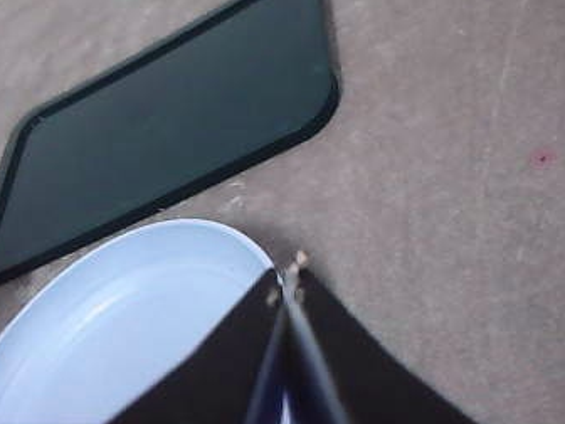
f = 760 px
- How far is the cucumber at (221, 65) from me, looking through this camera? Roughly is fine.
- Cucumber not found.
- What depth does the camera see the spot at pixel (285, 88) at? Roughly is fine.
- 419 millimeters.
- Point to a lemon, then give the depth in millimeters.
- No lemon visible.
- Work out how far the spot at pixel (523, 243) is from the camera's viewpoint. Roughly is fine.
- 288 millimeters.
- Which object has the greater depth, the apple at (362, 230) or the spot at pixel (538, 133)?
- Can't see any apple.
- So how far away from us is the tray at (165, 123) in this picture? Roughly is fine.
- 468 millimeters.
- What's the depth to the plate at (108, 335)? Roughly is fine.
- 387 millimeters.
